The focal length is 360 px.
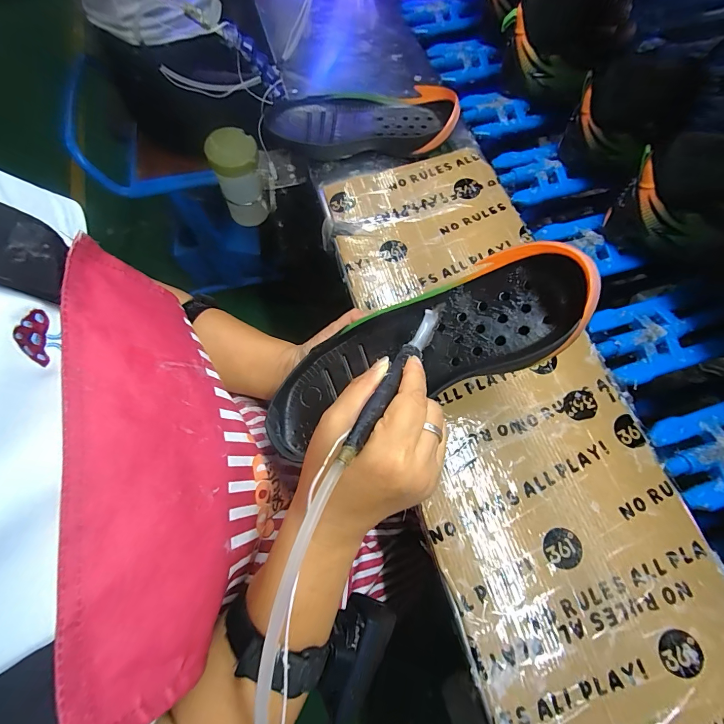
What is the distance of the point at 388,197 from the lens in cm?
48.3

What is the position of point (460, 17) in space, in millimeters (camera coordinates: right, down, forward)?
(188, -654, 688)

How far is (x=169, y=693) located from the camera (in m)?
0.171

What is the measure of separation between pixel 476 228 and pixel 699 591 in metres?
0.423

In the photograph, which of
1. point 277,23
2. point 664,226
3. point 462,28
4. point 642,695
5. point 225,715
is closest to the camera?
point 225,715

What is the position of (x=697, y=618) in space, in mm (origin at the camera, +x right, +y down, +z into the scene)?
(284, 216, 305)

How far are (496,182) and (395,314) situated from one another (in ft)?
0.991

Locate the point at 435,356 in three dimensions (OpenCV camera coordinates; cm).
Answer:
(6.0, -0.4, 29.4)

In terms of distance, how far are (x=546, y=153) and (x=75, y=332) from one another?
0.632m

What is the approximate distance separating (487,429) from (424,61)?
598 millimetres

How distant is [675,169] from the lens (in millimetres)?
398

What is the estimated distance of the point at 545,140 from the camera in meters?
0.547

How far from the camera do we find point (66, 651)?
142 mm

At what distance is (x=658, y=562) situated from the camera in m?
0.321

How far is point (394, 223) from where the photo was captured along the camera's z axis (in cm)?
46.9

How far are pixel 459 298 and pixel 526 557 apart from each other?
24.2cm

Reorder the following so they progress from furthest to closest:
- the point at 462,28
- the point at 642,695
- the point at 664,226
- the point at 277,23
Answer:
the point at 277,23
the point at 462,28
the point at 664,226
the point at 642,695

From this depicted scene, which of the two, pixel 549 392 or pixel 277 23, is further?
pixel 277 23

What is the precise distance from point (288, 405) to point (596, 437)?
0.305m

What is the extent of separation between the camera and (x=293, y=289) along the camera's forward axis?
1.264 meters

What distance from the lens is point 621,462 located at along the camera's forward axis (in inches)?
13.86

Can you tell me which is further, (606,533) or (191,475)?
(606,533)
